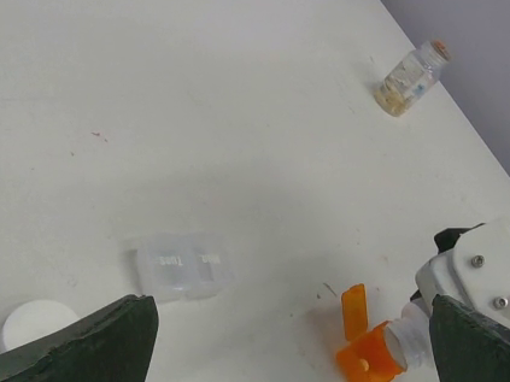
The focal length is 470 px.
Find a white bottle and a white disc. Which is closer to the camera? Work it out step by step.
White bottle: at (418, 70), depth: about 57.3 cm
White disc: at (36, 319), depth: about 25.9 cm
Comparison: 25.9 < 57.3
Answer: white disc
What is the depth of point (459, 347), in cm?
12.1
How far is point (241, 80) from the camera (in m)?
0.47
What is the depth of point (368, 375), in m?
0.34
